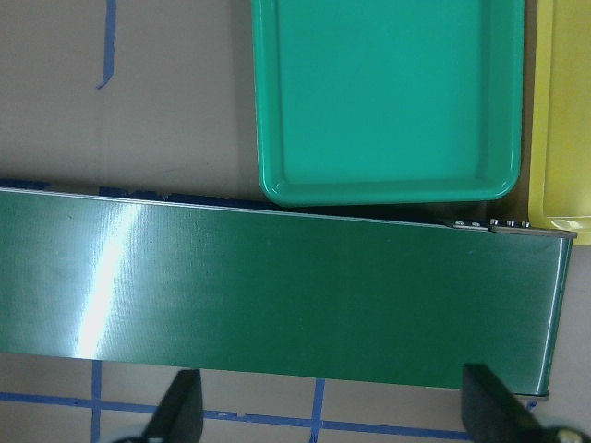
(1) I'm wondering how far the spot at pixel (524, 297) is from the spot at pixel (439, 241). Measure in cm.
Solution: 9.5 cm
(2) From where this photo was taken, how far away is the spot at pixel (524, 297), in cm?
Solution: 38.8 cm
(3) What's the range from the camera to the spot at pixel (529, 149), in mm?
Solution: 409 mm
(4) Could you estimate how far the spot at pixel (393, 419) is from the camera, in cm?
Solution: 47.7 cm
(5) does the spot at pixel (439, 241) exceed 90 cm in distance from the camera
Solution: no
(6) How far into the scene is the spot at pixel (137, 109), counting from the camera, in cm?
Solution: 43.4 cm
